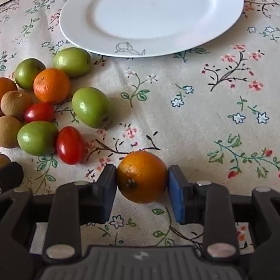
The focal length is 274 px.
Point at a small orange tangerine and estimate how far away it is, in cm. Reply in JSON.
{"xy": [142, 176], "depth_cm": 13.1}
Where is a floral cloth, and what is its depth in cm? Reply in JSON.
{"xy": [273, 99], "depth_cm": 19.8}
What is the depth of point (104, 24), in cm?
28.4
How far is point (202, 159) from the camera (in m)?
0.18
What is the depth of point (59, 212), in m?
0.07
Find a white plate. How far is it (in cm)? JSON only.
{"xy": [152, 6], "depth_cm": 29.2}
